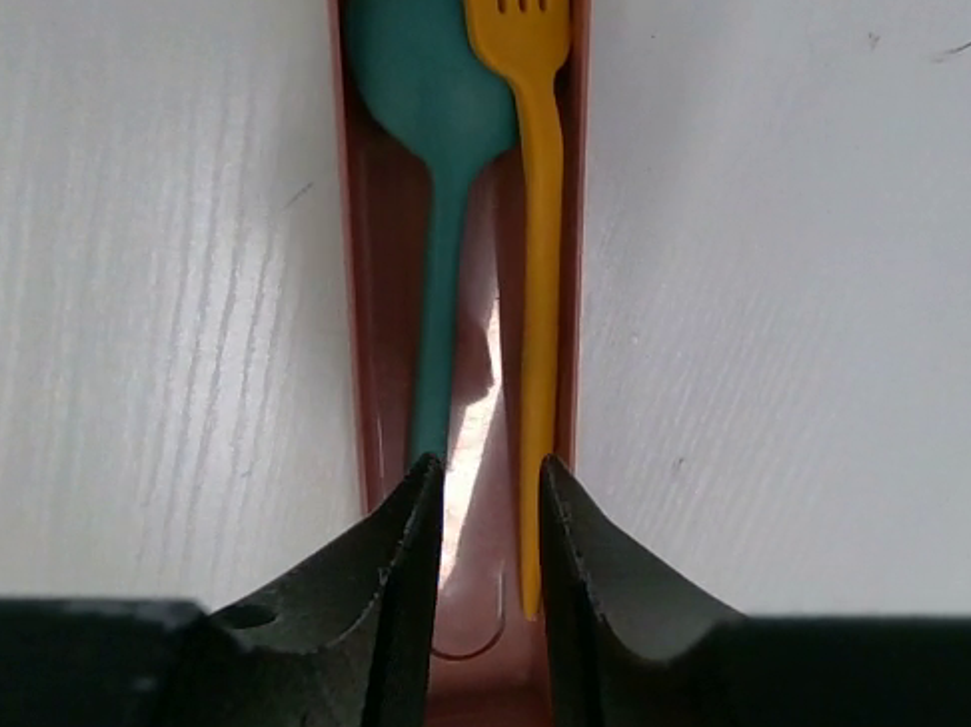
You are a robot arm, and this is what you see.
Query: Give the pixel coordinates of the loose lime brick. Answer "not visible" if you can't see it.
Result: not visible
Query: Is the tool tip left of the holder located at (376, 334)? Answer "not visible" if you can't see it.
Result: No.
